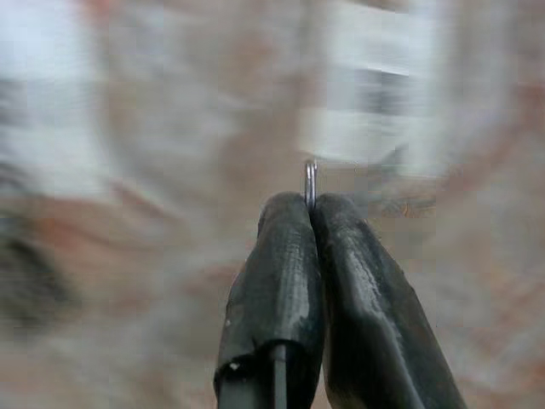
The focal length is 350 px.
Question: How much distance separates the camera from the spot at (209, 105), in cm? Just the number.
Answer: 17.6

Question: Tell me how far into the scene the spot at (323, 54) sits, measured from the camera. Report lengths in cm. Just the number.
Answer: 18.4

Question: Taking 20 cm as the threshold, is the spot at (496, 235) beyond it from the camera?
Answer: yes

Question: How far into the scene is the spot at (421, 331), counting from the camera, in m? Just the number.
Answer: 0.058

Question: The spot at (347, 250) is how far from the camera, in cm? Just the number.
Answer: 6.6

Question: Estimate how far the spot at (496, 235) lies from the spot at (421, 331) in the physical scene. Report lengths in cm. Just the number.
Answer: 27.2

